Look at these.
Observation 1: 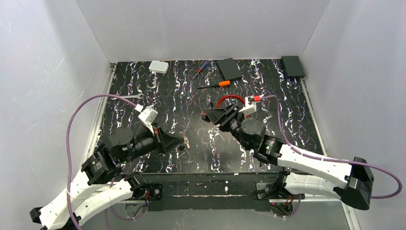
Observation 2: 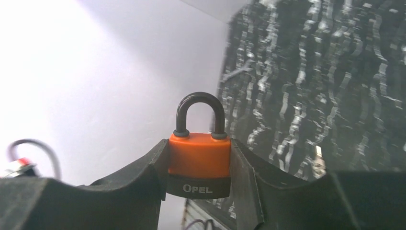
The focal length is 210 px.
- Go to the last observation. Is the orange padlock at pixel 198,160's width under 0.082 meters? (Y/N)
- Y.
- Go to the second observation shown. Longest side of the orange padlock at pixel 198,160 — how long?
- 0.072 meters.
